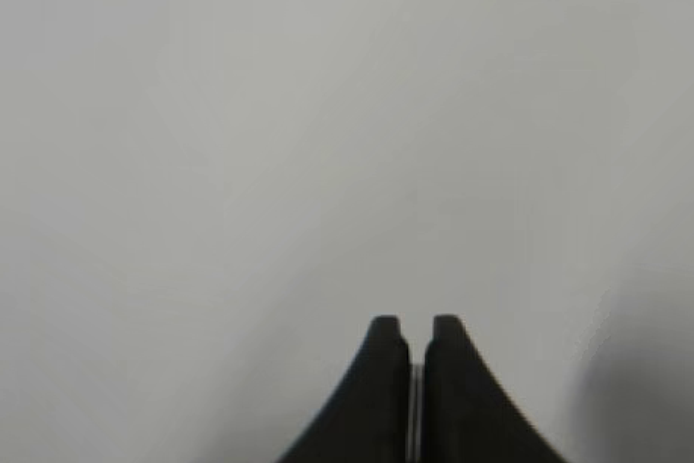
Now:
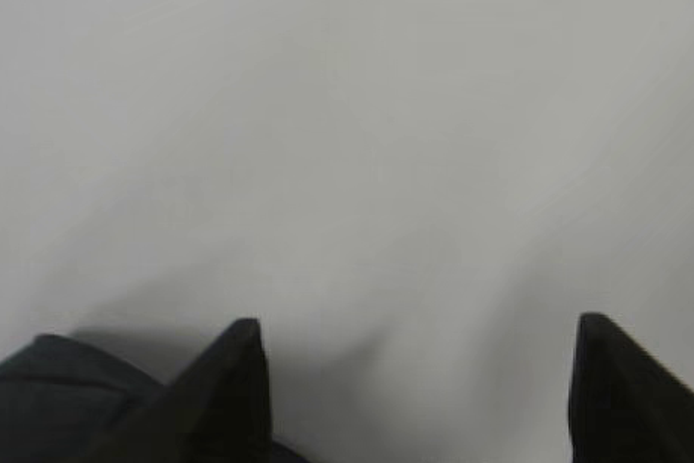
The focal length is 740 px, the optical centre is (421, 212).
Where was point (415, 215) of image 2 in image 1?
[603, 300]
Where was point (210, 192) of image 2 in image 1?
[335, 294]
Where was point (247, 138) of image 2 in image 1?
[376, 222]
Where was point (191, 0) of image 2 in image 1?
[307, 73]
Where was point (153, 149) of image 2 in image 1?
[269, 247]
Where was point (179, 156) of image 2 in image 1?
[298, 253]
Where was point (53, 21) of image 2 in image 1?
[166, 120]
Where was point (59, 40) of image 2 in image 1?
[171, 139]
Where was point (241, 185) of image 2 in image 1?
[371, 281]
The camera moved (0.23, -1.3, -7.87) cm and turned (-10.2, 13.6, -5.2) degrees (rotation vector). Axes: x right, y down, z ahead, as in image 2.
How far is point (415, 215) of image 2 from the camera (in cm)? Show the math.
Same point in image 1: (603, 300)
Lens distortion: small
Without the rotation = (603, 300) rotated by (10.2, -13.6, 5.2) degrees = (421, 174)
Parallax in y = 174 - 215 = -41 px
Pixels from centre = 174 - 212 = -38 px
Depth = (focal length * move down - pixels from centre * move ahead) / parallax = (740 * (-1.3) - (-38) * (-7.87)) / (-41) = (-962 - 299.06) / (-41) = -1261.06 / (-41) = 30.8 cm
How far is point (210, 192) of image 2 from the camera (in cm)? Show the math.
Same point in image 1: (335, 294)
Lens distortion: small
Without the rotation = (335, 294) rotated by (10.2, -13.6, 5.2) degrees = (147, 145)
Parallax in x = 147 - 210 = -63 px
Pixels from centre = 147 - 421 = -274 px
Depth = (focal length * move right - pixels from centre * move ahead) / parallax = (740 * 0.23 - (-274) * (-7.87)) / (-63) = (170.2 - 2156.38) / (-63) = -1986.18 / (-63) = 31.5 cm
